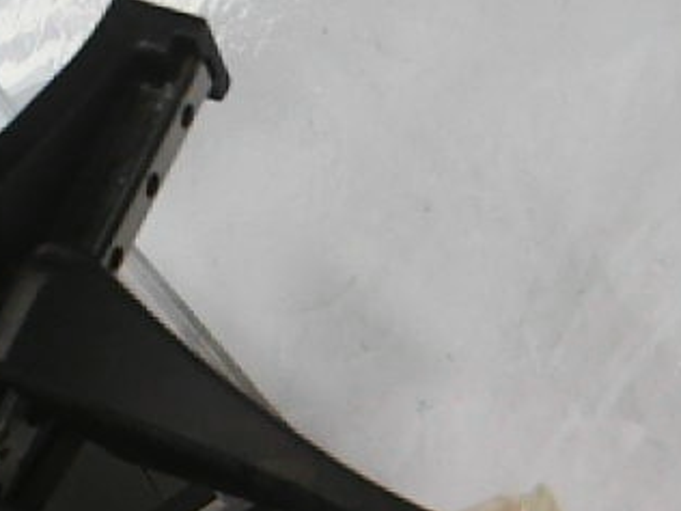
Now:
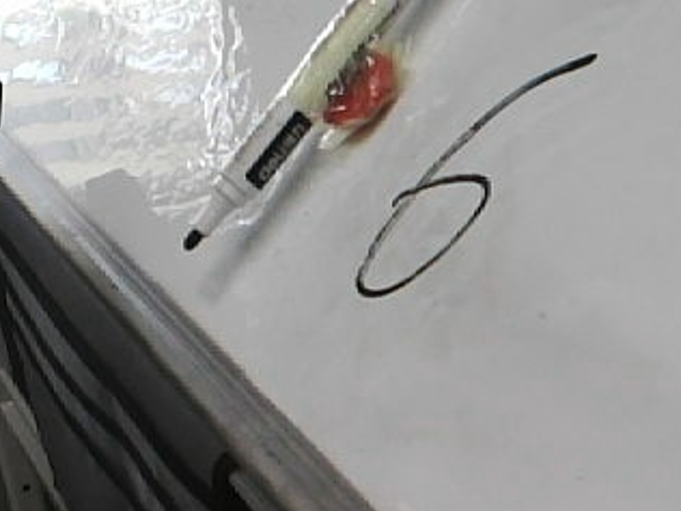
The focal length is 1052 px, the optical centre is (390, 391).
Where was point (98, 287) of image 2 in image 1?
hidden
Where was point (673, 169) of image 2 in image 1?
out of view
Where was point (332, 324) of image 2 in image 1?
out of view
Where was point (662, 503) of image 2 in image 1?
out of view
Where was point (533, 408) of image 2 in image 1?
out of view
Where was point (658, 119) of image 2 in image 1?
out of view
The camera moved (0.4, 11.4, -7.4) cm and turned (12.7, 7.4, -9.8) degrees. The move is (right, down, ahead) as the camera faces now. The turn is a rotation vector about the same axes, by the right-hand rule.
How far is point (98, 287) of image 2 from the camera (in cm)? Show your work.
In image 1: hidden, so can't triangulate
Depth ≈ 40.3 cm
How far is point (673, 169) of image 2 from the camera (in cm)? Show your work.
In image 1: out of view, so can't triangulate
Depth ≈ 27.8 cm
